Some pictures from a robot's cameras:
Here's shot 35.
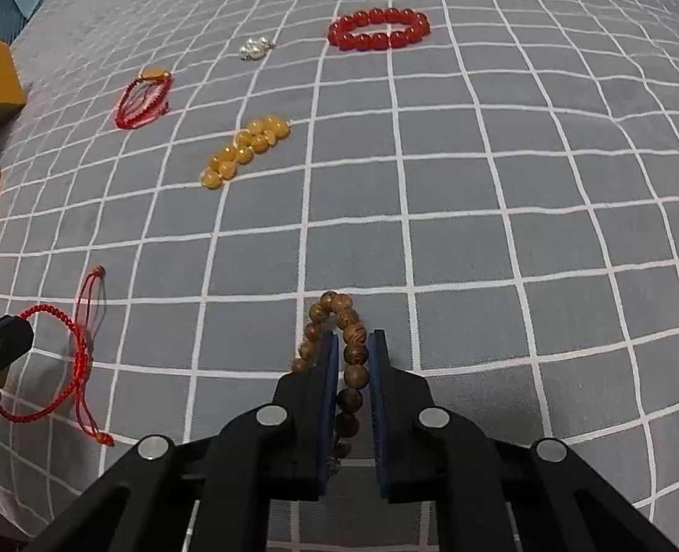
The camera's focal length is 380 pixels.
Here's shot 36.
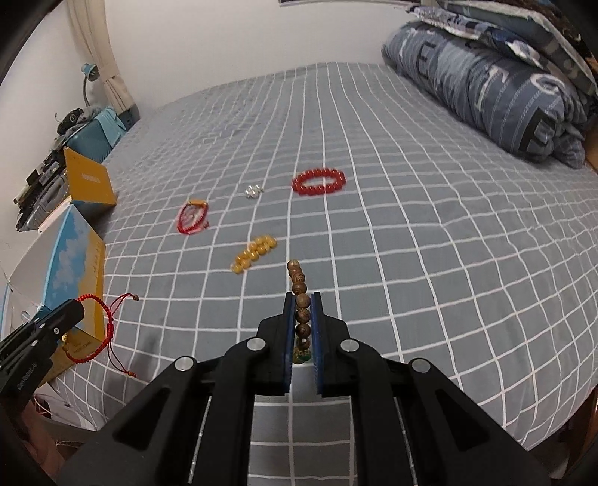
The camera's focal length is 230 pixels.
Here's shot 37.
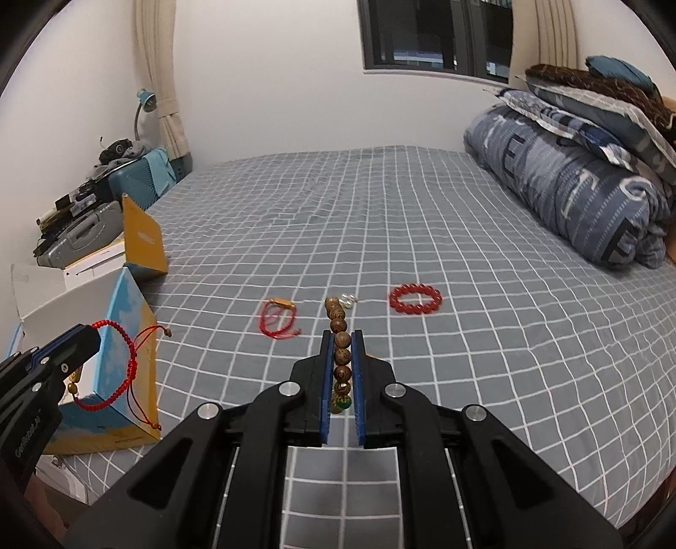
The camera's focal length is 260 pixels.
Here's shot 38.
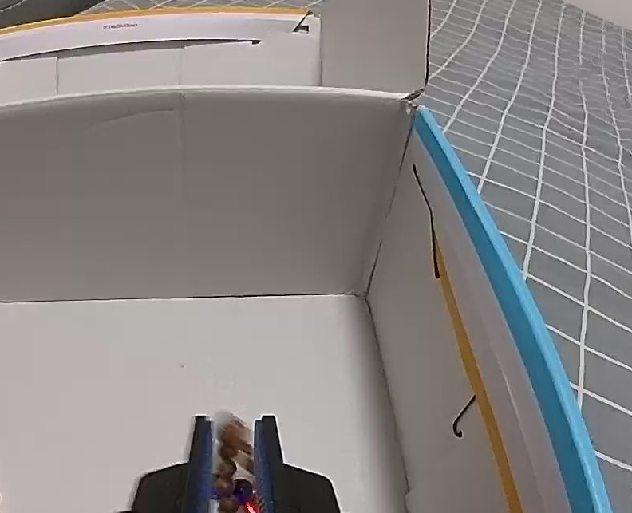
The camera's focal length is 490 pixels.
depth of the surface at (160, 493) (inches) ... 3
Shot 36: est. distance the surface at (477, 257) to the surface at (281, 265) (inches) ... 9
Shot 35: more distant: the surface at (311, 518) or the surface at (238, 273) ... surface at (238, 273)
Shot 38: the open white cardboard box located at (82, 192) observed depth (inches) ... 8
